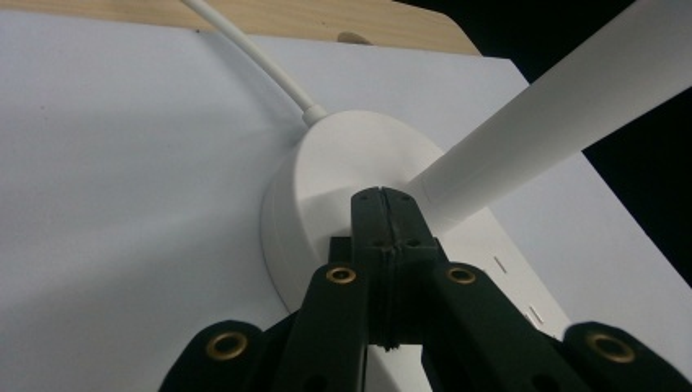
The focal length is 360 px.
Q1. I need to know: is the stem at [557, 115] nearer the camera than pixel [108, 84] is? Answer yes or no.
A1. Yes.

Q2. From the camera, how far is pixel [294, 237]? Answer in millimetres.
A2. 109 millimetres.

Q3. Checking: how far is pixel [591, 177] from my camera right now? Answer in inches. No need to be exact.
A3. 15 inches.

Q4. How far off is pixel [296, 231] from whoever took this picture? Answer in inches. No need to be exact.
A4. 4 inches.

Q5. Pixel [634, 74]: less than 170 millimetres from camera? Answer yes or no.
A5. Yes.

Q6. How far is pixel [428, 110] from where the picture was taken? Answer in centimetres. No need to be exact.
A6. 25 centimetres.

